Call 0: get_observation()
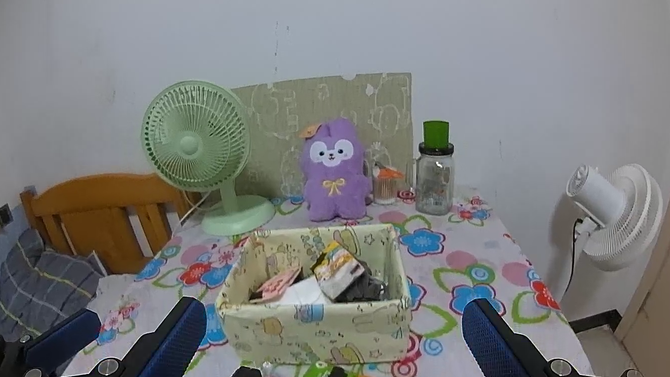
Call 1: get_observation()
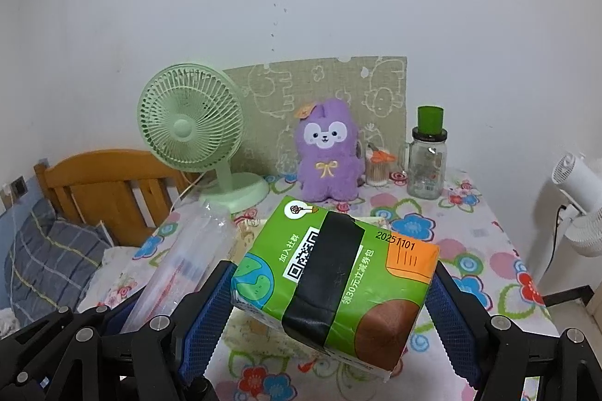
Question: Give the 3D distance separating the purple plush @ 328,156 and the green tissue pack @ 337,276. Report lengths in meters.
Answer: approx 0.480 metres

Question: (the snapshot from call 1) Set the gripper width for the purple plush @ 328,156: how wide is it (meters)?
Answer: Roughly 0.127 metres.

